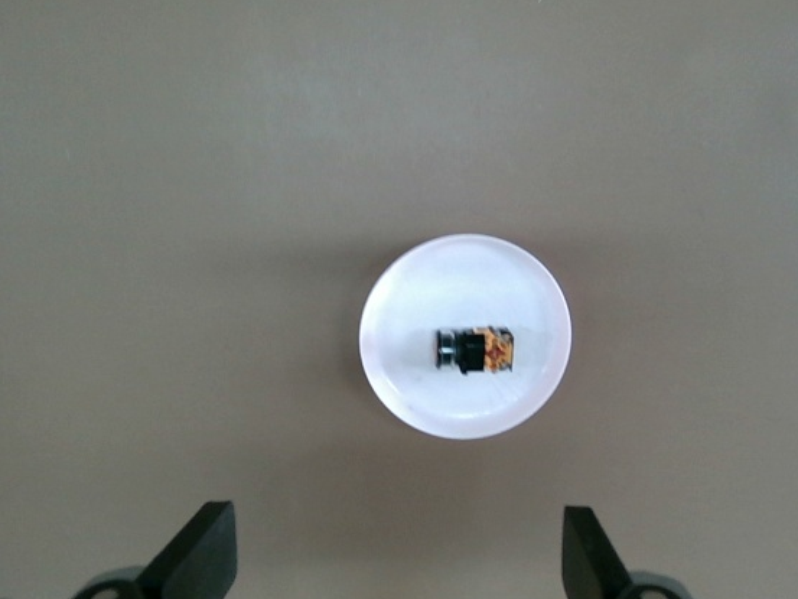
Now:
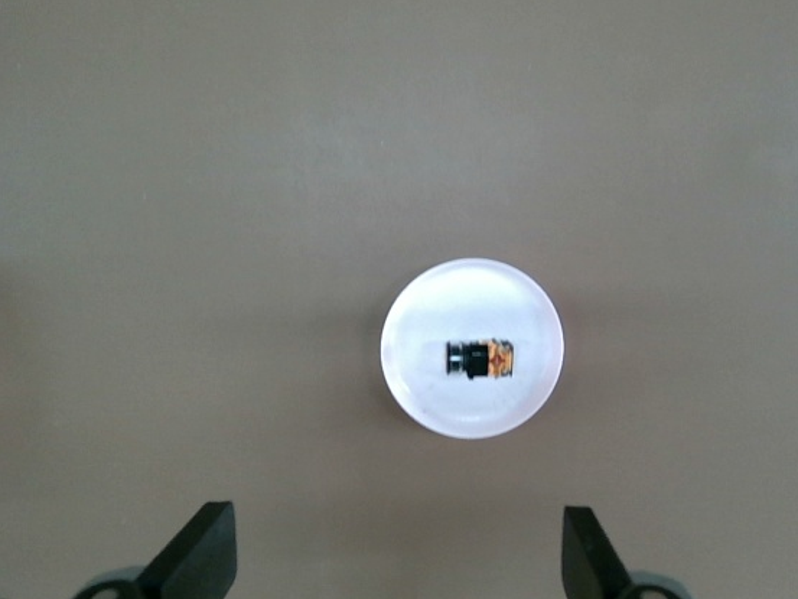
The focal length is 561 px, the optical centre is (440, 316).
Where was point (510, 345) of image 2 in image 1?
[509, 335]
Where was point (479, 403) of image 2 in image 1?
[474, 399]
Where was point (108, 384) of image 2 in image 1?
[39, 379]
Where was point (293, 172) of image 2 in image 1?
[251, 126]
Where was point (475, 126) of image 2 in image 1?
[472, 72]
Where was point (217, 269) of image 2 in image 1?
[162, 244]
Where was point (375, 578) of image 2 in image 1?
[356, 587]
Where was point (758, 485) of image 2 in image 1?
[776, 484]
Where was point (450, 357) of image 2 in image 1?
[441, 348]
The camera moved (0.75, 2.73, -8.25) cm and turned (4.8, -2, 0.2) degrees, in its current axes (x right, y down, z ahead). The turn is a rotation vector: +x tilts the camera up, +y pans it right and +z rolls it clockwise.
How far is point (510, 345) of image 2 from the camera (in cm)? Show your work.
Same point in image 1: (509, 335)
Lens distortion: small
Corrected for the turn = (509, 335) rotated by (-4.8, 2, -0.2) degrees = (530, 382)
Parallax in y = 382 - 345 = 37 px
Pixels from centre = 382 - 316 = 66 px
Depth = (focal length * move down - pixels from centre * move ahead) / parallax = (561 * 2.73 - 66 * (-8.25)) / 37 = (1531.53 - (-544.5)) / 37 = 2076.03 / 37 = 56.1 cm
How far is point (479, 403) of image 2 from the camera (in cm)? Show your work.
Same point in image 1: (474, 399)
Lens distortion: small
Corrected for the turn = (474, 399) rotated by (-4.8, 2, -0.2) degrees = (495, 448)
Parallax in y = 448 - 403 = 45 px
Pixels from centre = 448 - 316 = 132 px
Depth = (focal length * move down - pixels from centre * move ahead) / parallax = (561 * 2.73 - 132 * (-8.25)) / 45 = (1531.53 - (-1089)) / 45 = 2620.53 / 45 = 58.2 cm
